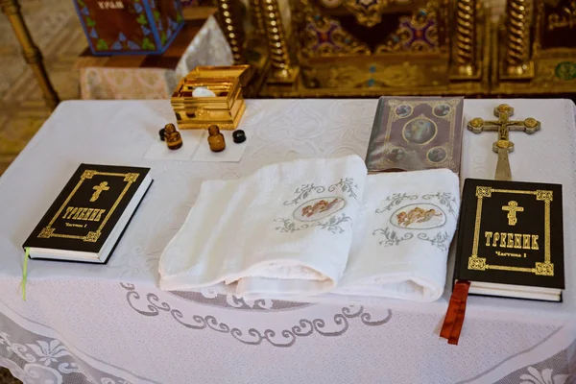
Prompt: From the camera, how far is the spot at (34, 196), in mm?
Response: 1623 mm

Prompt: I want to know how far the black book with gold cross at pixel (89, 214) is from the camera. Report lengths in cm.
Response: 151 cm

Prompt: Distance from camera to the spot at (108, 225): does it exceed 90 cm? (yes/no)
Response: yes

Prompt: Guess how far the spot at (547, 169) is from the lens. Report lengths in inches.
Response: 58 in

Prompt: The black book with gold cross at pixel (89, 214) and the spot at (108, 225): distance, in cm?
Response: 4 cm

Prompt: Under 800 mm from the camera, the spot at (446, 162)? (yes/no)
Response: no

